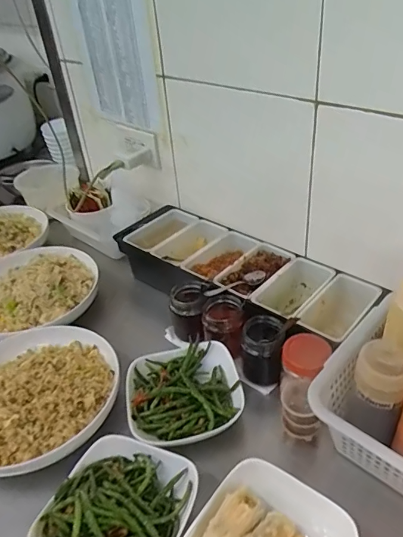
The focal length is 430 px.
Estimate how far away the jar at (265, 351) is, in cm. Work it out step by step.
Edge pixels: (265, 315), (257, 385)
True span ≈ 10.1 cm
Apparent span = √((265 − 257)² + (385 − 315)²) = 70 px
Distance = focal length × true span / apparent span = 430 × 10.1 / 70 = 62.0 cm
